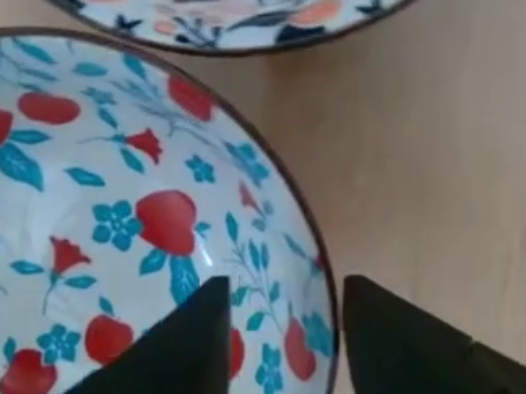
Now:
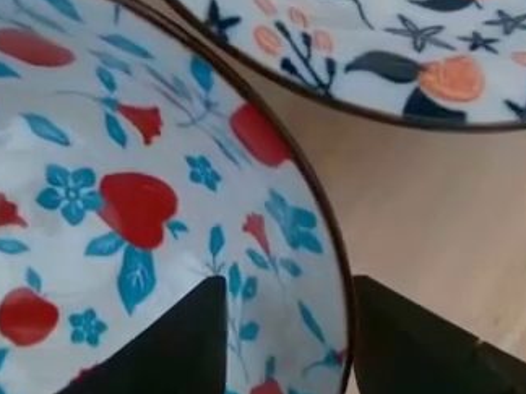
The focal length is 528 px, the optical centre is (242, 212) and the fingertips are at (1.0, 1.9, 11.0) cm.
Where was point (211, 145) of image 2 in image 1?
[195, 141]
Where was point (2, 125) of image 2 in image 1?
[52, 183]
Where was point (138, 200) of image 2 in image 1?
[167, 214]
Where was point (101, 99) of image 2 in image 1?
[112, 138]
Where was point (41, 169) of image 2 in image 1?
[89, 211]
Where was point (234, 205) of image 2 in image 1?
[230, 187]
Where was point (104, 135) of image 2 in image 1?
[126, 167]
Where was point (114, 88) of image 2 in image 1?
[116, 124]
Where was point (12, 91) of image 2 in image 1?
[50, 152]
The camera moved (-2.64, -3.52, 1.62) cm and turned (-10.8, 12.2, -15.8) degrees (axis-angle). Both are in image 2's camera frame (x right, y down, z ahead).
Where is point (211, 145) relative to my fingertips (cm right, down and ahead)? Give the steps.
In image 1: (195, 141)
Lens distortion: small
With the camera's turn undone = (195, 141) rotated by (10.8, -12.2, 15.8) degrees = (112, 4)
Shift in y = 4 − 145 = -141 px
Pixels from centre = 4 − 212 = -208 px
Depth = (focal length × move down − pixels from centre × move ahead) ÷ shift = (528 × (-3.52) − (-208) × 1.62) ÷ (-141) = (-1858.56 − (-336.96)) ÷ (-141) = -1521.6 ÷ (-141) = 10.8 cm
Right of the camera = (x − centre x) × depth ÷ focal length = (211 − 242) × 10.8 ÷ 528 = -0.6 cm
Down from the camera = (y − centre y) × depth ÷ focal length = (145 − 212) × 10.8 ÷ 528 = -1.4 cm
Offset = (right, down, depth) − fingertips = (-0.6, -1.4, 10.8) − (1.0, 1.9, 11.0) = (-1.6, -3.3, -0.2) cm
Between the fingers? no
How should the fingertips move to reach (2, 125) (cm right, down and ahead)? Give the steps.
In image 1: (52, 183)
Lens distortion: small
With the camera's turn undone = (52, 183) rotated by (10.8, -12.2, 15.8) degrees = (-65, -3)
Shift in y = -3 − 125 = -128 px
Pixels from centre = -3 − 212 = -215 px
Depth = (focal length × move down − pixels from centre × move ahead) ÷ shift = (528 × (-3.52) − (-215) × 1.62) ÷ (-128) = (-1858.56 − (-348.3)) ÷ (-128) = -1510.26 ÷ (-128) = 11.8 cm
Right of the camera = (x − centre x) × depth ÷ focal length = (2 − 242) × 11.8 ÷ 528 = -5.4 cm
Down from the camera = (y − centre y) × depth ÷ focal length = (125 − 212) × 11.8 ÷ 528 = -1.9 cm
Offset = (right, down, depth) − fingertips = (-5.4, -1.9, 11.8) − (1.0, 1.9, 11.0) = (-6.4, -3.8, 0.8) cm
Between the fingers? no
